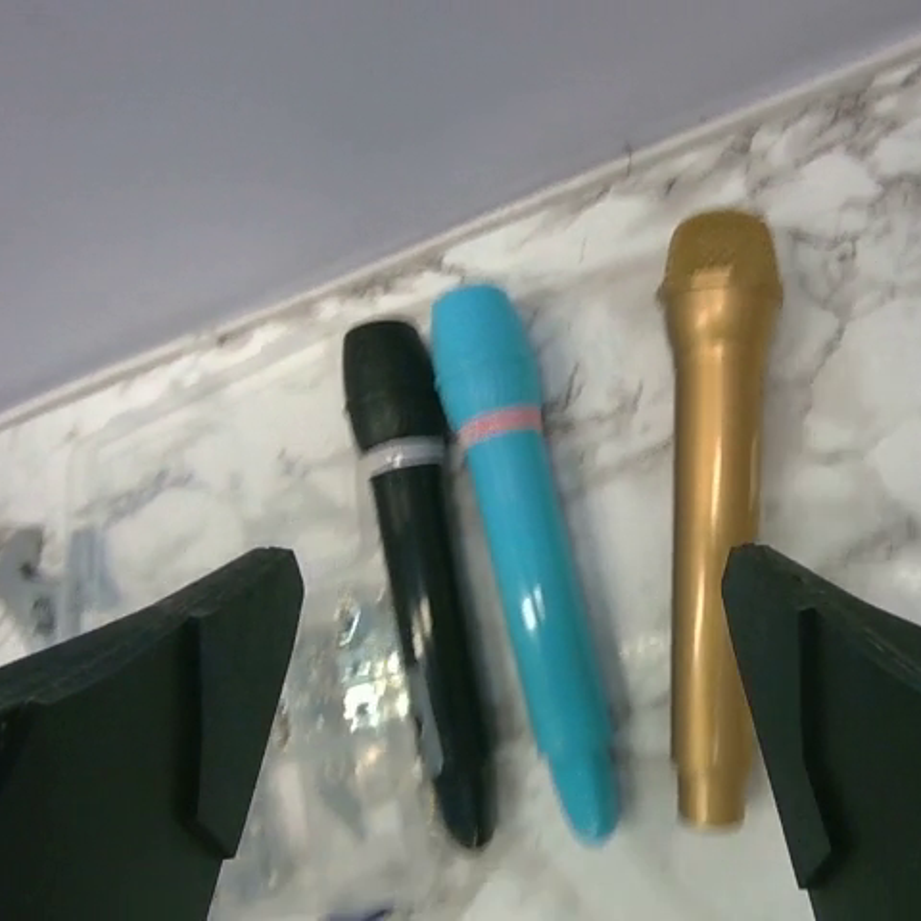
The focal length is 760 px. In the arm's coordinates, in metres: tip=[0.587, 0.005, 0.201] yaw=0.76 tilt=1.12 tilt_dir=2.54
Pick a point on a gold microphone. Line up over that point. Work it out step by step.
Gold microphone: at (718, 292)
Going straight down, the gripper lands at: (679, 590)
Error right in the picture ≈ 0.023 m
Error up in the picture ≈ 0.110 m
Picture right, in the arm's axes = (cos(yaw), sin(yaw)) = (cos(0.76), sin(0.76)) = (0.725, 0.689)
Picture up, in the arm's axes = (-sin(yaw), cos(yaw)) = (-0.689, 0.725)
Move = error right × picture right + error up × picture up = 0.023 × (0.725, 0.689) + 0.110 × (-0.689, 0.725) = (-0.059, 0.096) m
Goal = tip + move = (0.587, 0.005) + (-0.059, 0.096) = (0.528, 0.101) m
Length of the move = √((-0.059)² + 0.096²) = 0.113 m
Lined up to begin with (within 0.02 m)? 0.113 ≥ 0.02, so no
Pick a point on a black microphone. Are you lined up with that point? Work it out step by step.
Black microphone: at (398, 423)
Going straight down, the gripper lands at: (679, 590)
Error right in the picture ≈ -0.120 m
Error up in the picture ≈ 0.075 m
Picture right, in the arm's axes = (cos(yaw), sin(yaw)) = (cos(0.76), sin(0.76)) = (0.725, 0.689)
Picture up, in the arm's axes = (-sin(yaw), cos(yaw)) = (-0.689, 0.725)
Move = error right × picture right + error up × picture up = -0.120 × (0.725, 0.689) + 0.075 × (-0.689, 0.725) = (-0.139, -0.028) m
Goal = tip + move = (0.587, 0.005) + (-0.139, -0.028) = (0.448, -0.023) m
Length of the move = √((-0.139)² + (-0.028)²) = 0.142 m
Lined up (within 0.02 m)? 0.142 ≥ 0.02, so no
